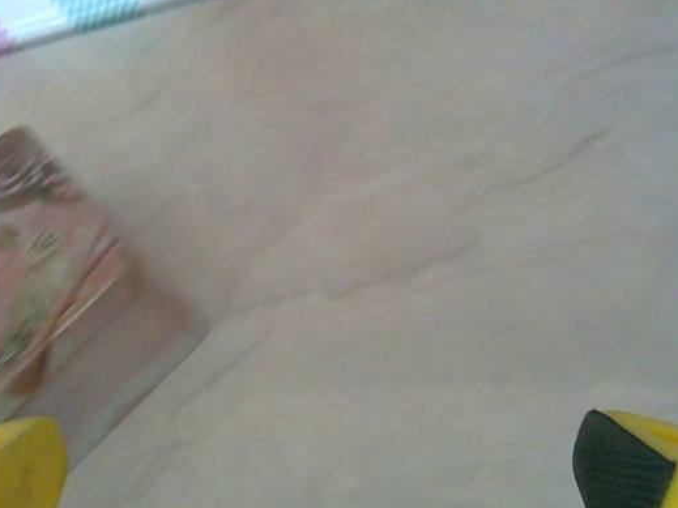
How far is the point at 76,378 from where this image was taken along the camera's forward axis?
24.7 cm

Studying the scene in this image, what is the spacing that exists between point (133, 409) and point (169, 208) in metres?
0.15

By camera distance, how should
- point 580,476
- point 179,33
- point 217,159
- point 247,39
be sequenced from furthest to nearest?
point 179,33
point 247,39
point 217,159
point 580,476

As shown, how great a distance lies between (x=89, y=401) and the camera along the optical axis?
26.3 centimetres

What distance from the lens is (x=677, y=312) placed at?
245mm

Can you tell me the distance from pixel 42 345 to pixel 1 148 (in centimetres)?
16.5

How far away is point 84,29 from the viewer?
1.832ft

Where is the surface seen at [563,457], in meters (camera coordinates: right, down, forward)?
(0.097, 0.088, 0.228)

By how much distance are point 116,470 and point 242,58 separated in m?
0.33

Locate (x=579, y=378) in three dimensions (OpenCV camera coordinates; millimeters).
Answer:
(111, 57, 242)

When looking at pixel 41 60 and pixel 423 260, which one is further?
pixel 41 60

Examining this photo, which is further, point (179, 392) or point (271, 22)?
point (271, 22)

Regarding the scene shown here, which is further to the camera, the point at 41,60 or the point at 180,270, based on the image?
the point at 41,60

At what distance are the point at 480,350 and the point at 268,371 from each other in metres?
0.11

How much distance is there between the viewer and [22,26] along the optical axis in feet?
1.84

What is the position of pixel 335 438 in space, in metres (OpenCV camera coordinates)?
(-0.002, 0.092, 0.257)

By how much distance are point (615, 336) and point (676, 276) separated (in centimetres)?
4.3

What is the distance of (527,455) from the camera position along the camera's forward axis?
23.2 centimetres

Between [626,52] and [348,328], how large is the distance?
247mm

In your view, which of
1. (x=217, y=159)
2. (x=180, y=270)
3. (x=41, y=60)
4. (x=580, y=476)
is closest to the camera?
(x=580, y=476)

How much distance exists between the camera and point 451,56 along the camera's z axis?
36.9 cm

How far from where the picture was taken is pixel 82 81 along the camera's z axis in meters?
0.49

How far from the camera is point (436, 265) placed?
29.0 centimetres
